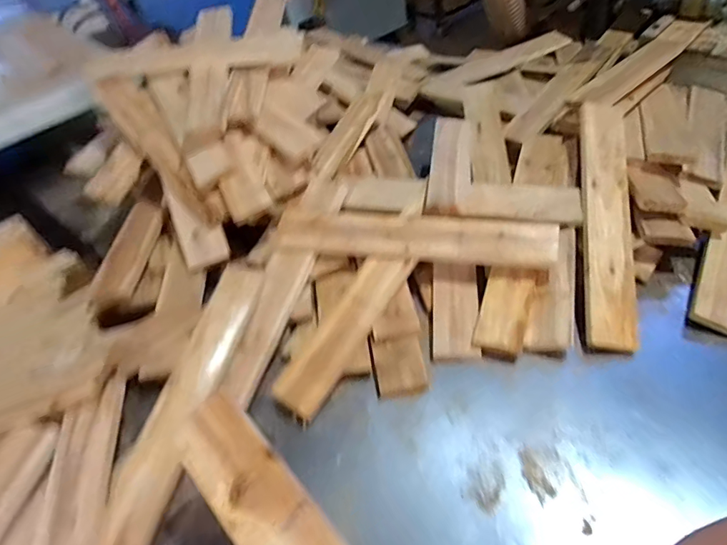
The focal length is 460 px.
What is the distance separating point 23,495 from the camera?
27.45 inches

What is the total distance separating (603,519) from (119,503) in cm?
65.8

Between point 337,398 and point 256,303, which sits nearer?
point 337,398

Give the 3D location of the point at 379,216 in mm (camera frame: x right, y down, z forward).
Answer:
(32, -109, 891)

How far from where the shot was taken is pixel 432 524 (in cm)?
61.0

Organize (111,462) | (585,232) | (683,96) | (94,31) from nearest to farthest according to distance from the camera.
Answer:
(111,462), (585,232), (683,96), (94,31)

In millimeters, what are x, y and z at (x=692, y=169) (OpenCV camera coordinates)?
(682, -213, 891)

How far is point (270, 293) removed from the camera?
85.8cm

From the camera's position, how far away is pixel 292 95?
3.501ft

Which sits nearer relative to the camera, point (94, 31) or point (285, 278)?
point (285, 278)

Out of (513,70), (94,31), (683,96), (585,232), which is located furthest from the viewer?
(94,31)

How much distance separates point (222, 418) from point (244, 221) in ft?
1.592

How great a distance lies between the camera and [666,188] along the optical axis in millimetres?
861

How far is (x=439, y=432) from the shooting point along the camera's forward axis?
2.260ft

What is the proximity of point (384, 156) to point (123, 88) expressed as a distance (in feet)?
2.072

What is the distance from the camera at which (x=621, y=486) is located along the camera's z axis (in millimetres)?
597

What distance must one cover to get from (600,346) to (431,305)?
0.965ft

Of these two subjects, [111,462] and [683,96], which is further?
[683,96]

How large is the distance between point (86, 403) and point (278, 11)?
106.8 centimetres

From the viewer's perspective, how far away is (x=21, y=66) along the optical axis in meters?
1.363

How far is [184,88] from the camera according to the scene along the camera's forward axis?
106.8 cm

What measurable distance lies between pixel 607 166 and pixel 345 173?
1.830ft

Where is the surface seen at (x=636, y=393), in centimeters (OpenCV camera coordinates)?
(43.2, 19.3, 68.8)
